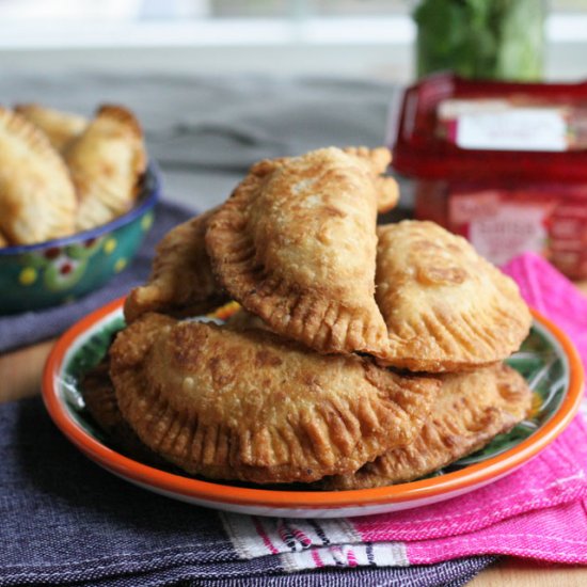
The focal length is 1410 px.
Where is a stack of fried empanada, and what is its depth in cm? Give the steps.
Pixel: (316, 336)
Endpoints: (114, 343), (527, 330)
Span in pixels = sqrt((527 - 114)^2 + (343 - 330)^2) = 413 px
Real span: about 16.0 cm
Distance = focal length * real span / span in pixels = 1410 * 16.0 / 413 = 54.6 cm
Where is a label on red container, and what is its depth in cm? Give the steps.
Pixel: (513, 130)
Endpoints: (456, 131), (567, 129)
Span in pixels = sqrt((567 - 456)^2 + (131 - 129)^2) = 111 px
Real span: about 6.2 cm
Distance = focal length * real span / span in pixels = 1410 * 6.2 / 111 = 78.8 cm
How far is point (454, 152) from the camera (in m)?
0.76
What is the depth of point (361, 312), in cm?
53.1
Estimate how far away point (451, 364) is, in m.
0.54
